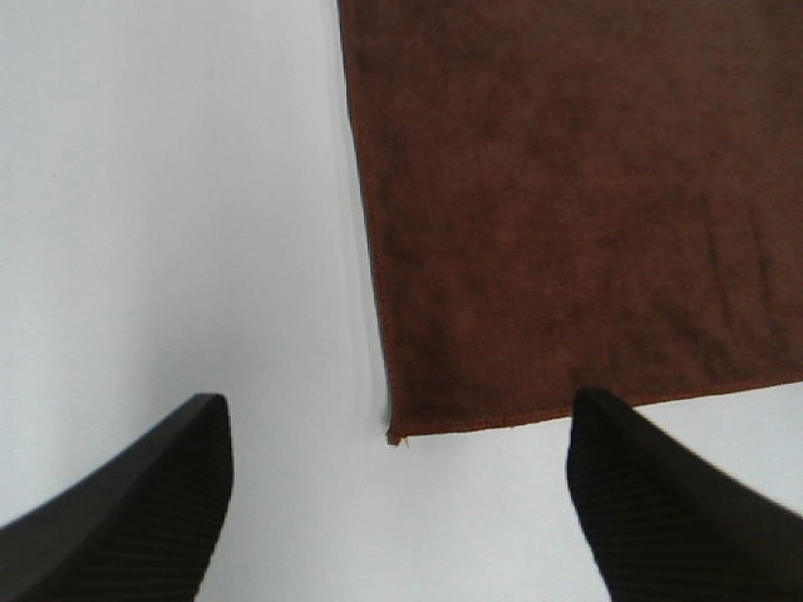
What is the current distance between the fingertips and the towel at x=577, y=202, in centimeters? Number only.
21
